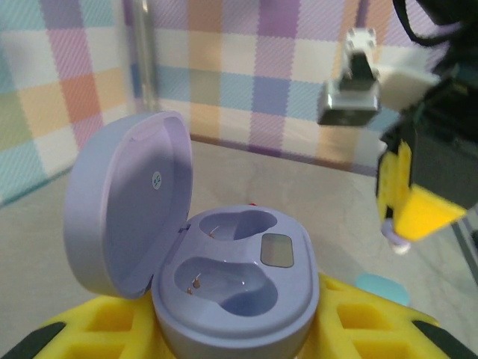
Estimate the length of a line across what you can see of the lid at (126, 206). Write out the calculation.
Actual size ~ 3.9 cm
Opposite edges: (116, 295), (138, 115)
Size in pixels = sqrt((138 - 116)**2 + (295 - 115)**2) = 181 px
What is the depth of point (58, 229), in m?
0.441
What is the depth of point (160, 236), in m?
0.088
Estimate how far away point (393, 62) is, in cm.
59.4
